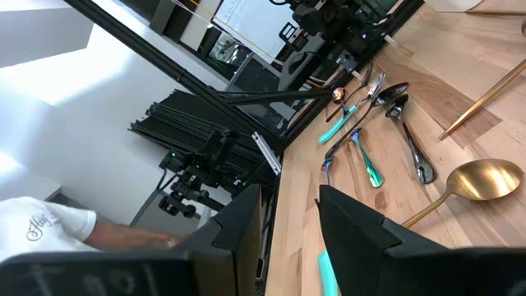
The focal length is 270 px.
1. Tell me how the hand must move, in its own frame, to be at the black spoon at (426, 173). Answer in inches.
Measured from the fingertips in gripper coordinates, the black spoon at (426, 173) lies 6.7 in to the right, 3.1 in down and 7.0 in forward.
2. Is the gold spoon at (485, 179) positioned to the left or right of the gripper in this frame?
Easy: right.
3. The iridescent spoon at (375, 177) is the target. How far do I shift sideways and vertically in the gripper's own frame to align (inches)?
The alignment correction needed for the iridescent spoon at (375, 177) in the gripper's own frame is 5.5 in to the right and 4.5 in down.
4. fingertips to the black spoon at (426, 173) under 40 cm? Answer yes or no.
yes
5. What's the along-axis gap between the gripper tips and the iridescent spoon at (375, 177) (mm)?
Still 240 mm.
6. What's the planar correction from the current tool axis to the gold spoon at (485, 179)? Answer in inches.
In the gripper's own frame, pointing the fingers straight at the gold spoon at (485, 179) calls for a shift of 7.2 in to the right and 2.1 in down.
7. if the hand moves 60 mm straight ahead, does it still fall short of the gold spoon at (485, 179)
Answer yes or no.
yes
